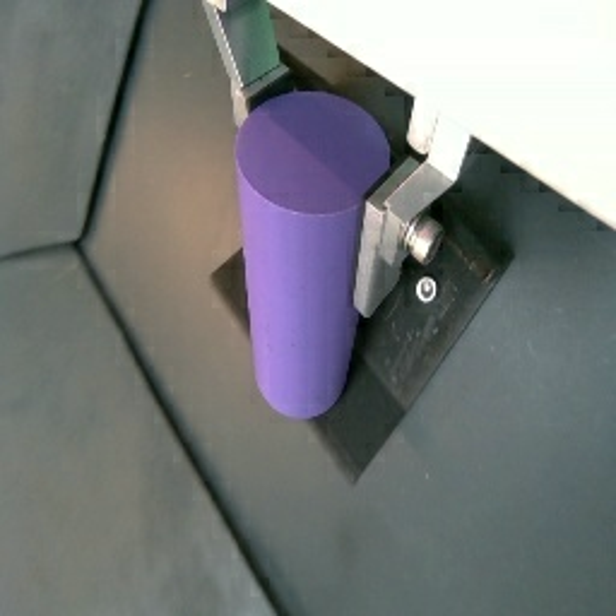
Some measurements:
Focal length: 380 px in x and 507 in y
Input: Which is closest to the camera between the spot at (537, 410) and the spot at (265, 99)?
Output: the spot at (265, 99)
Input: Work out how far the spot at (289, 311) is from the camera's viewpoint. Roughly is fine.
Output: roughly 134 millimetres
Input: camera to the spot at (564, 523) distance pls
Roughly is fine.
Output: roughly 168 millimetres
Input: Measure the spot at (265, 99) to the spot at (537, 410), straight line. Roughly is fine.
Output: roughly 155 millimetres
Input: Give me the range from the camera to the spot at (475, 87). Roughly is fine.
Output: roughly 62 millimetres
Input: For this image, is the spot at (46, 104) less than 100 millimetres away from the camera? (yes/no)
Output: no
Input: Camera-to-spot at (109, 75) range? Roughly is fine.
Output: roughly 299 millimetres
